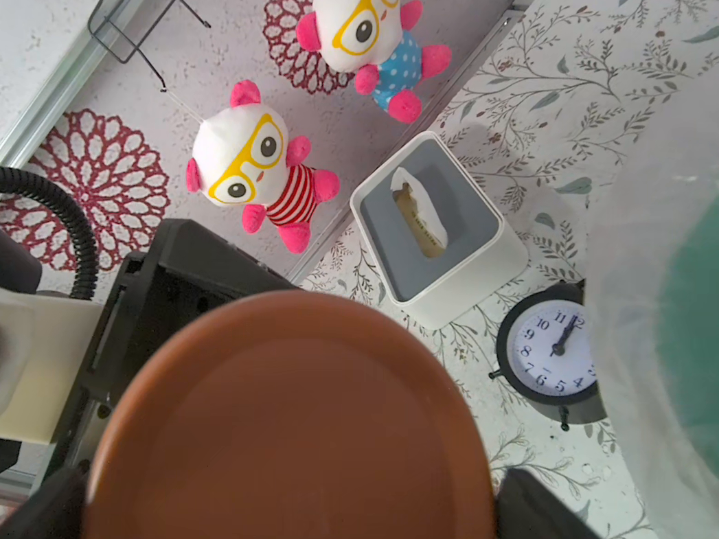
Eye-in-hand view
Operator: If every pixel's x is replaced by image width minus x, does the brown-orange lid at (x=288, y=475) then sit to the right or left of the clock at (x=556, y=349)?
Robot: Right.
Operator: Would the clock at (x=556, y=349) need a longer hook than the brown-orange lid at (x=288, y=475) to pull it in to the camera?
Robot: Yes.
Operator: Could a small leftward step, from the camera's view, help line the gripper up with the clock at (x=556, y=349)?
Robot: No.
Operator: If both were identical tools, which would look smaller to this wrist camera, the brown-orange lid at (x=288, y=475) or the clock at (x=556, y=349)?
Robot: The clock.
